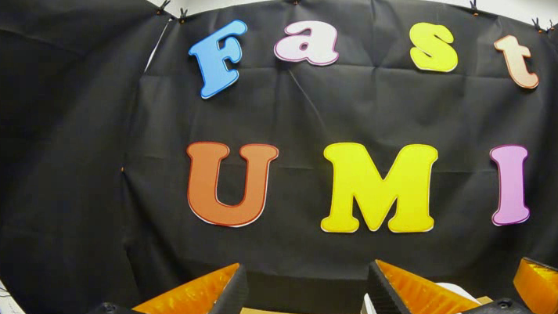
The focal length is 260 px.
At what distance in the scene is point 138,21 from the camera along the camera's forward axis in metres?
0.816

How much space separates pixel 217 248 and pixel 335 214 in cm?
36.3

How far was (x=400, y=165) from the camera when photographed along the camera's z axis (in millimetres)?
656

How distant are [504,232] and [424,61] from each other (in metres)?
0.710

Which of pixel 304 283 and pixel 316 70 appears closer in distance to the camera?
pixel 304 283

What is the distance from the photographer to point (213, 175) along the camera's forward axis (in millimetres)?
740

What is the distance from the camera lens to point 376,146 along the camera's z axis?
68.1 cm

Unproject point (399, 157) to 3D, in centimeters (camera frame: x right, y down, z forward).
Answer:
(34.5, 0.2, 66.1)

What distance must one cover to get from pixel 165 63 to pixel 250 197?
2.382 feet

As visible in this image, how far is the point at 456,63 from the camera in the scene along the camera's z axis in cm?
67.4

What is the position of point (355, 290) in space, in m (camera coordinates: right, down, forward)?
(0.207, 0.438, 0.599)

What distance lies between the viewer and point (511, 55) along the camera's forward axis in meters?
0.550

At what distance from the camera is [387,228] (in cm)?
63.3

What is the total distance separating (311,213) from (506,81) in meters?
0.853

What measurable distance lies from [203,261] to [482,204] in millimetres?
865

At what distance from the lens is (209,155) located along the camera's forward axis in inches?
29.90

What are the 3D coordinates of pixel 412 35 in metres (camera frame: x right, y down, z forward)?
(0.487, -0.530, 0.744)

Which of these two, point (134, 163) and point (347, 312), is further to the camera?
point (134, 163)

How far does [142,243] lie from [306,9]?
1.161 meters

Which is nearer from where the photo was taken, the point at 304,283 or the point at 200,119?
the point at 304,283

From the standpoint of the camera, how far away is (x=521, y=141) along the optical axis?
1.659ft
